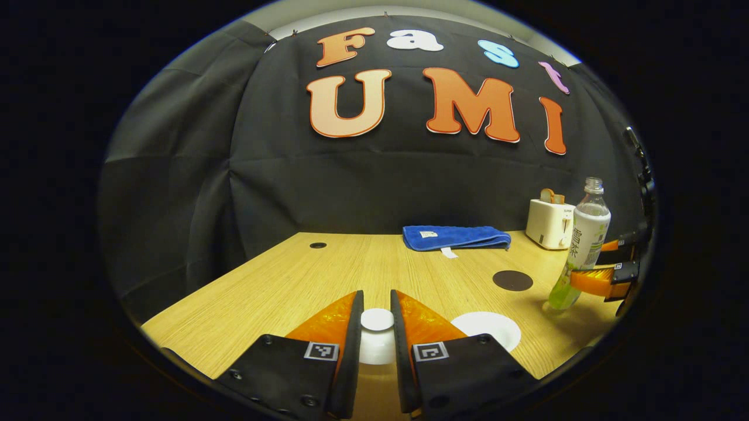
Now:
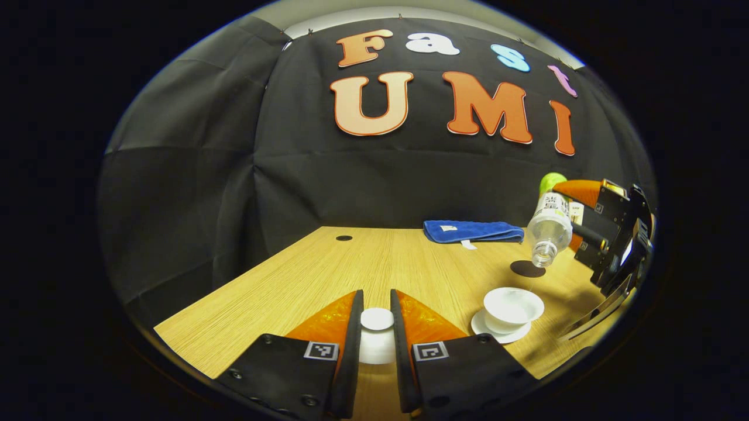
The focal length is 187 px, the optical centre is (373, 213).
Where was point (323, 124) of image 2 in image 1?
[299, 126]
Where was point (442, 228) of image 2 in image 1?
[422, 234]
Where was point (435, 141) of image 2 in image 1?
[413, 142]
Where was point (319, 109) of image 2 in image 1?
[295, 111]
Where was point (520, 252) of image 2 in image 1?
[506, 261]
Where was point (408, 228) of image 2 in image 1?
[386, 234]
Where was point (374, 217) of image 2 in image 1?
[351, 222]
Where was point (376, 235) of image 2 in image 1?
[351, 242]
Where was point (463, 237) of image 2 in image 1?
[443, 244]
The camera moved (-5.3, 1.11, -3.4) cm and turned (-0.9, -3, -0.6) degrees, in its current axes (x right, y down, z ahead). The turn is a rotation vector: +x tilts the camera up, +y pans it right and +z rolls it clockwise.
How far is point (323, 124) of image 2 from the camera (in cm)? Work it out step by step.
In image 1: (299, 126)
Lens distortion: too large to triangulate
Depth: about 63.8 cm
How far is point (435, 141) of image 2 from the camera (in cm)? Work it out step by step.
In image 1: (413, 142)
Lens distortion: too large to triangulate
Depth: about 60.4 cm
